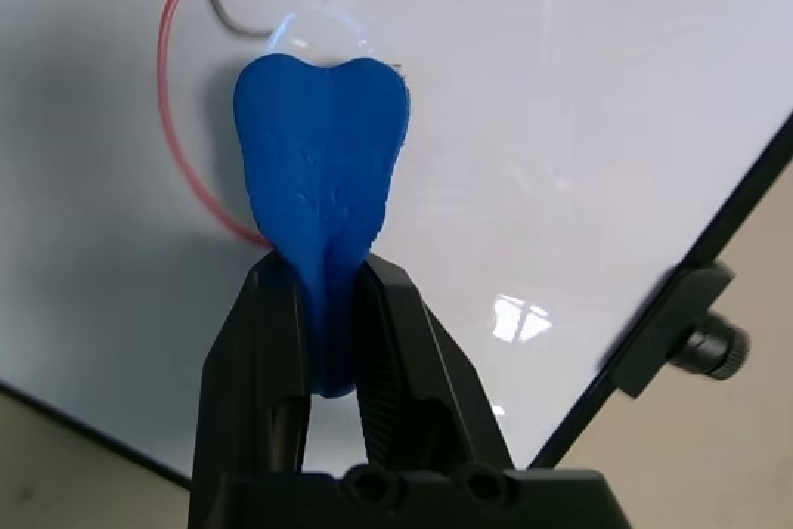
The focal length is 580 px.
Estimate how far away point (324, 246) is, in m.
0.124
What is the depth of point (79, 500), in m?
0.181
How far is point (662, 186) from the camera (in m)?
0.153
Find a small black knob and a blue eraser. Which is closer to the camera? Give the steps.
Small black knob: at (716, 345), depth: about 16.4 cm
Blue eraser: at (319, 130), depth: about 12.0 cm
Compare the depths: 12.0 < 16.4
Answer: blue eraser
